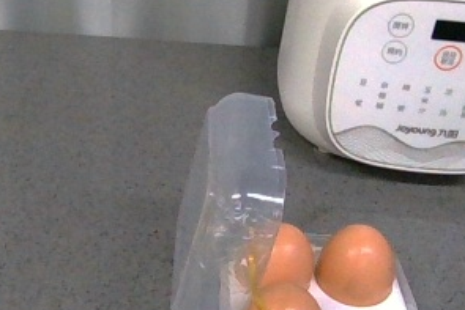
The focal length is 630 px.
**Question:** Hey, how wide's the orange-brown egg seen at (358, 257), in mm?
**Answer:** 40 mm

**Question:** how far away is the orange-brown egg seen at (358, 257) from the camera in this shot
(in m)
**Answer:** 0.33 m

